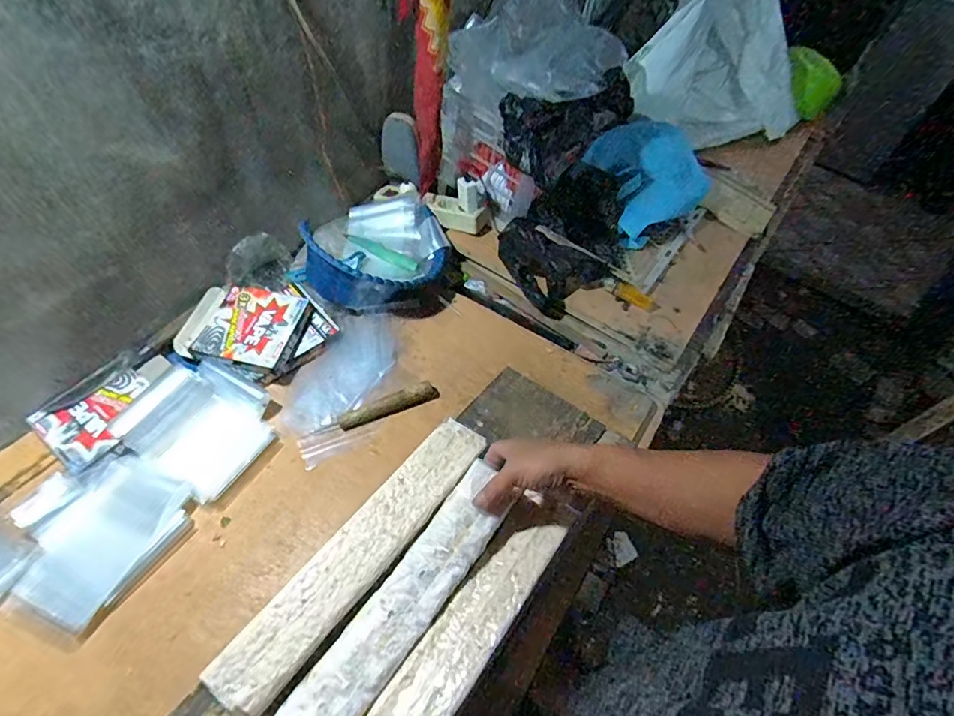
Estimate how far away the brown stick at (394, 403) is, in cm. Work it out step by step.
Edge pixels: (336, 423), (436, 387)
True size ≈ 16.0 cm
Apparent size = sqrt((436 - 336)^2 + (423 - 387)^2) = 106 px
Focal length ≈ 490 px
Distance from the camera = focal length * true size / apparent size = 490 * 16.0 / 106 = 74.0 cm
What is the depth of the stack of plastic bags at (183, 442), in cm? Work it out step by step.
Edge pixels: (241, 378), (156, 469)
True size ≈ 17.4 cm
Apparent size = sqrt((241 - 156)^2 + (469 - 378)^2) = 125 px
Distance from the camera = focal length * true size / apparent size = 490 * 17.4 / 125 = 68.2 cm
